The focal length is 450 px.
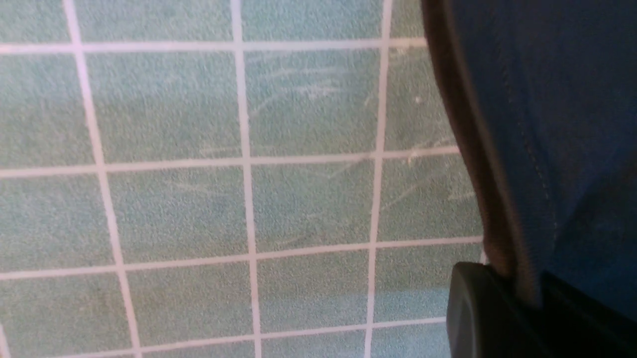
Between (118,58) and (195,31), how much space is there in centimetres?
2.5

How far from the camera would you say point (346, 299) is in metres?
0.19

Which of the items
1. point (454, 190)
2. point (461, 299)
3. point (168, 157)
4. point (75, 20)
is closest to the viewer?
point (461, 299)

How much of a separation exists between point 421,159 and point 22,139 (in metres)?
0.14

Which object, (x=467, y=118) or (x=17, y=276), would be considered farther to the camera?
(x=17, y=276)

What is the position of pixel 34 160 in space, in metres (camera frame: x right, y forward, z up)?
(-0.094, 0.148, 0.008)

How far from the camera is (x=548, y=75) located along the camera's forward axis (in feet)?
0.48

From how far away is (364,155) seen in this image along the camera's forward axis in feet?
0.54

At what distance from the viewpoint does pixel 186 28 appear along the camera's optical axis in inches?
5.49

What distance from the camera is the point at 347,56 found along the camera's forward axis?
0.15m

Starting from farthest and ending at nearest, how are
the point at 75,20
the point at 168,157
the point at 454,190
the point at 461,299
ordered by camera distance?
the point at 454,190 > the point at 168,157 > the point at 75,20 > the point at 461,299

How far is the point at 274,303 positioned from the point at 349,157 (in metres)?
0.07

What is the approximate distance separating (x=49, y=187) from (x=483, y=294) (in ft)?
0.46

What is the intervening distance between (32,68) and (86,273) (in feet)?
0.24

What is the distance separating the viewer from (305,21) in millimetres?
144

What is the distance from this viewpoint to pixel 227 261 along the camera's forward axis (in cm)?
17.4

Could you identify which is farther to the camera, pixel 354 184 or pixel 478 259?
pixel 478 259

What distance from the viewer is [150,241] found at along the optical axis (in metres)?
0.17

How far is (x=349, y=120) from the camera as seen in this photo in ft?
0.52

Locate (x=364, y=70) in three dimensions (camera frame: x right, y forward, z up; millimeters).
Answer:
(15, 153, 39)

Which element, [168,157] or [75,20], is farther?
[168,157]

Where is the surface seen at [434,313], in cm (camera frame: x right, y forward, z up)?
(5.0, 19.9, -5.7)

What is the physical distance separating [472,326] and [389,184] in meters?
0.08
